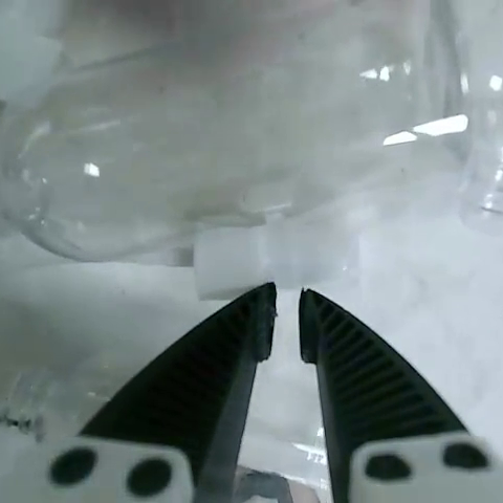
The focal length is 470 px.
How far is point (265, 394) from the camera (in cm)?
16.3
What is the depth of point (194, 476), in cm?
7.8
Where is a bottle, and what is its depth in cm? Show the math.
Location: (129, 154)
Edge pixels: (2, 178), (454, 53)
Span in pixels = √((454 - 2)² + (178 - 53)²) = 469 px
Physical span ≈ 12.6 cm
Distance from the camera = focal length × physical span / span in pixels = 470 × 12.6 / 469 = 12.6 cm
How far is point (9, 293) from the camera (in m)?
0.15
